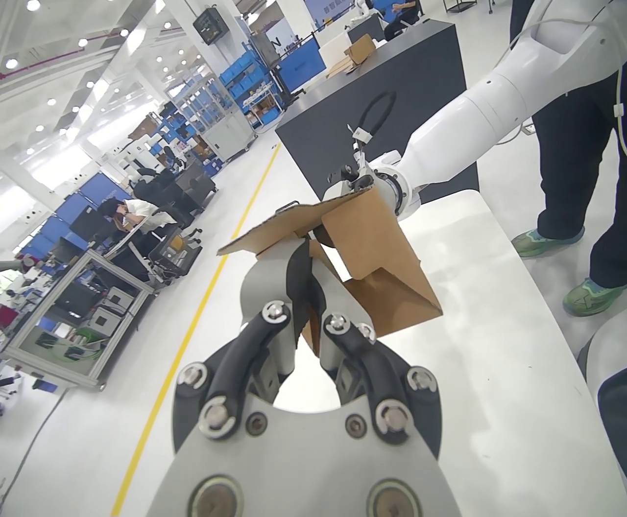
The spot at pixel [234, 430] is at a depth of 2.3 inches.
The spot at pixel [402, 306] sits 5.4 inches from the camera.
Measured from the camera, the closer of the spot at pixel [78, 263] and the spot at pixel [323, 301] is the spot at pixel [323, 301].
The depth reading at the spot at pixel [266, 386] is 3.4 inches.
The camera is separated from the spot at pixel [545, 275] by 35.2 inches.
